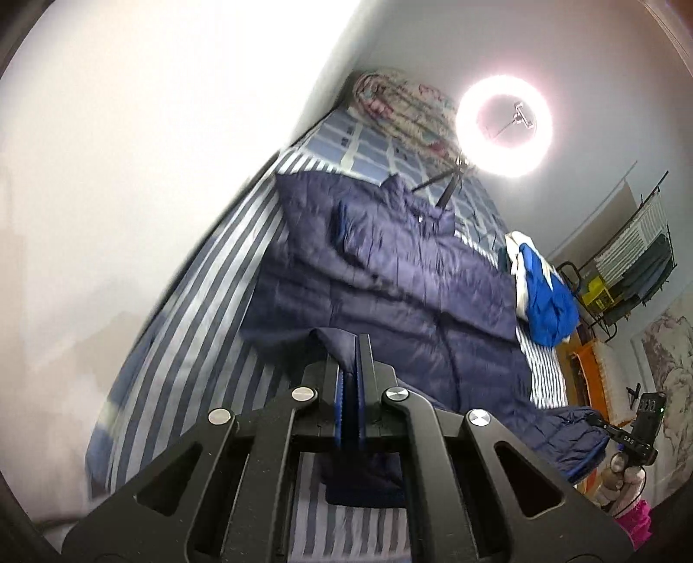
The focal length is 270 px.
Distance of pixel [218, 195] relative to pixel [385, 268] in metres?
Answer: 0.294 metres
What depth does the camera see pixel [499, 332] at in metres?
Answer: 0.485 metres
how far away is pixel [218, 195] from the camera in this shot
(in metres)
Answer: 0.367 metres
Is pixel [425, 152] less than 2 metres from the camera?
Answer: yes
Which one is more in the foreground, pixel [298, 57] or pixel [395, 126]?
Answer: pixel [298, 57]
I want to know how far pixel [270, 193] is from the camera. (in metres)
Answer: 0.451 metres
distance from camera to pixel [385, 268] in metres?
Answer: 0.439 metres
